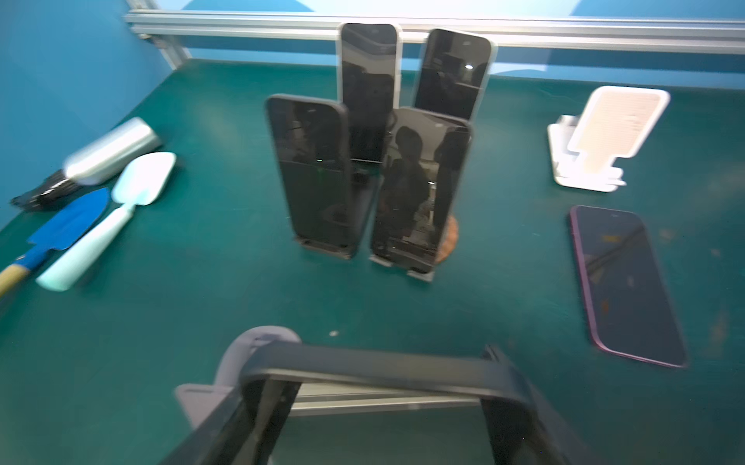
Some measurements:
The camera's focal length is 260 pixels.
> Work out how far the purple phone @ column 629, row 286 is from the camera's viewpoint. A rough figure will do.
Approximately 26 centimeters
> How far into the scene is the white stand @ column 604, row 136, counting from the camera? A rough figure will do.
Approximately 30 centimeters
